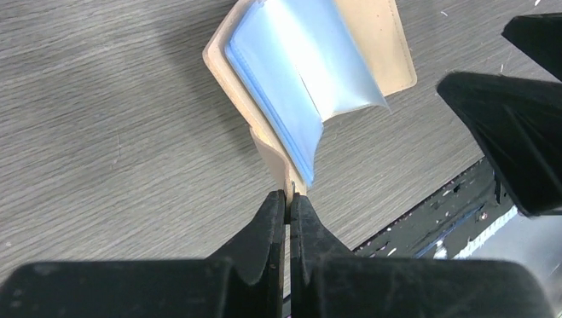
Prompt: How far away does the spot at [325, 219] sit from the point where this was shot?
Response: 308 mm

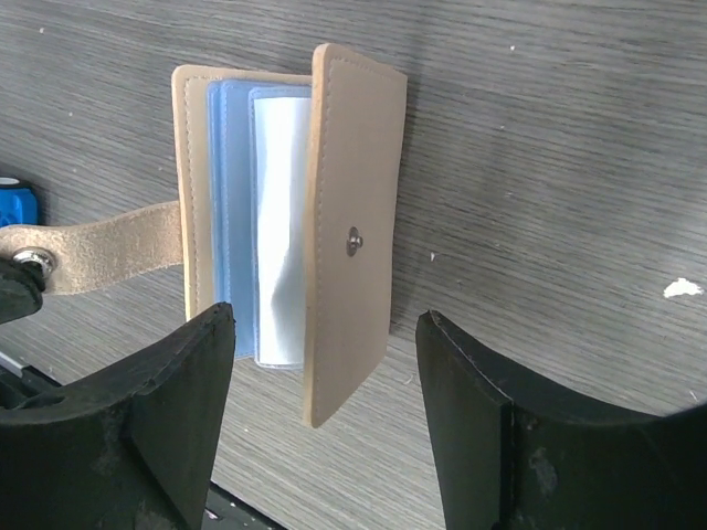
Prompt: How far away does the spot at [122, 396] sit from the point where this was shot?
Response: 77 mm

